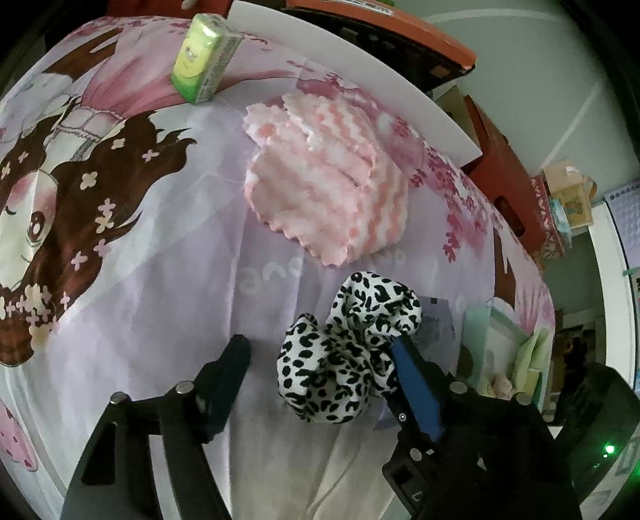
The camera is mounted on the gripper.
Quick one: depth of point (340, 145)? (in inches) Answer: ~5.5 inches
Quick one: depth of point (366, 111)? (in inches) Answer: ~8.4 inches
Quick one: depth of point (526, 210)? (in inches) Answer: ~14.7 inches
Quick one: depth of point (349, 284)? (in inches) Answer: ~5.5 inches
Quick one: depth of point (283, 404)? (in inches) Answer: ~4.7 inches
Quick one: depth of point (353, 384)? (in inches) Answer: ~3.9 inches
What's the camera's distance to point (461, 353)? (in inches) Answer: ~7.8 inches
